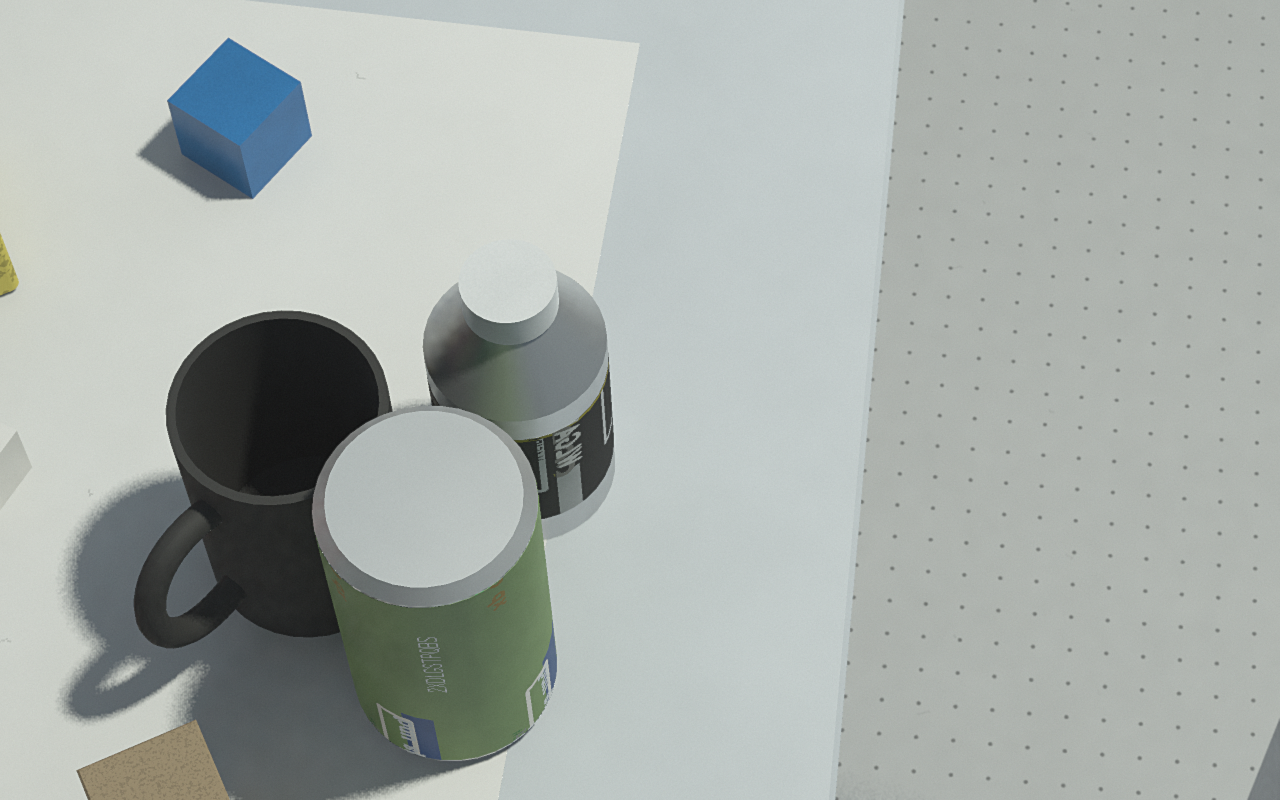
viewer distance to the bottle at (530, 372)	93 cm
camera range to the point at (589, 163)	108 cm
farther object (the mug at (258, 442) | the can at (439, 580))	the mug
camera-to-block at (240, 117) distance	105 cm
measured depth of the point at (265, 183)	108 cm
